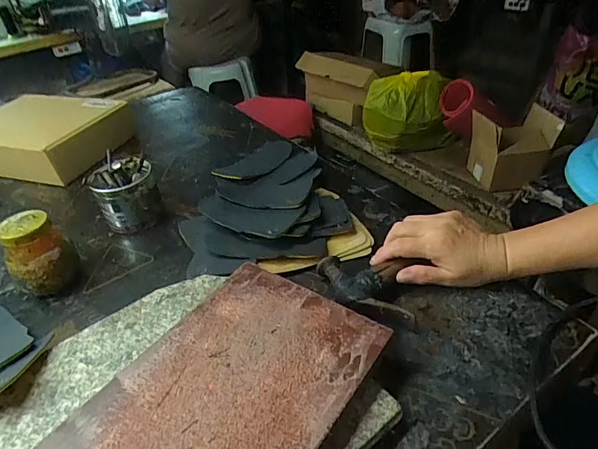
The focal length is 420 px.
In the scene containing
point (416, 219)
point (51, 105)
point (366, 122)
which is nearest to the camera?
point (416, 219)

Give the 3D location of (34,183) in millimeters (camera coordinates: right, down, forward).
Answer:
(-474, -73, 743)

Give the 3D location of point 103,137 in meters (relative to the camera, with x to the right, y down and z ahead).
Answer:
(-0.365, -0.162, 0.775)

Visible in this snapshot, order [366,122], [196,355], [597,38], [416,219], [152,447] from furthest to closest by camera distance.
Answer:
[597,38] > [366,122] > [416,219] > [196,355] > [152,447]

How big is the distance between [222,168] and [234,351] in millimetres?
396

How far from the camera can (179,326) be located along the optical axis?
1.310ft

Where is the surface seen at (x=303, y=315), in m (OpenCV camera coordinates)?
(0.004, 0.087, 0.396)

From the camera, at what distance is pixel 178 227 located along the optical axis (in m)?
0.596

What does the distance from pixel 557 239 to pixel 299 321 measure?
26.4 centimetres

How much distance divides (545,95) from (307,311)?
5.475 feet

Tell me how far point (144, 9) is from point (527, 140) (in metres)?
1.954

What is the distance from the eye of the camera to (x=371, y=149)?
1.315 m

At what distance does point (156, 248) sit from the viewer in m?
0.564

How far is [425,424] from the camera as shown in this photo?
34.3cm

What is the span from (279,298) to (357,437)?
5.78 inches

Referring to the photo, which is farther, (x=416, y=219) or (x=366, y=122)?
(x=366, y=122)

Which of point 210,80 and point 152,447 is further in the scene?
point 210,80

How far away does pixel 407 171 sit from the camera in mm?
1203

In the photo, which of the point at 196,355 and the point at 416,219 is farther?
the point at 416,219

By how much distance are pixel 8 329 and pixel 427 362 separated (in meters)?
0.444

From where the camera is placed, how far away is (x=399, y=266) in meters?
0.450

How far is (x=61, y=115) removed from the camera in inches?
32.25

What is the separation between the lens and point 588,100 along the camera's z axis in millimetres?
1639
